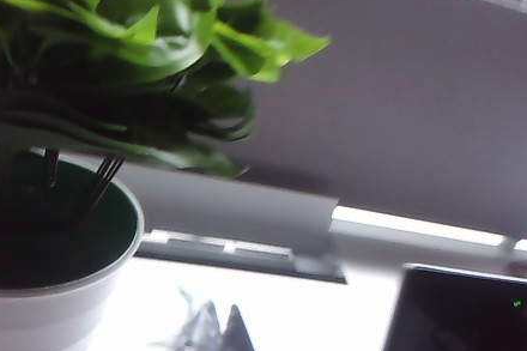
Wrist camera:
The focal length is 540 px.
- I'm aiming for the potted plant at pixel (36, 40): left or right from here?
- Left.
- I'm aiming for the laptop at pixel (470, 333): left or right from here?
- Right.
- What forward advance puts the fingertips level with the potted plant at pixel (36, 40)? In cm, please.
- About 16.2 centimetres.
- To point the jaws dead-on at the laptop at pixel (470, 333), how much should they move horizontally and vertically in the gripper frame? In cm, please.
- 10.6 centimetres to the right, then 14.8 centimetres down.
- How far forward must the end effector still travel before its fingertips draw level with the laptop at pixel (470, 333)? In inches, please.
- About 4.6 inches.
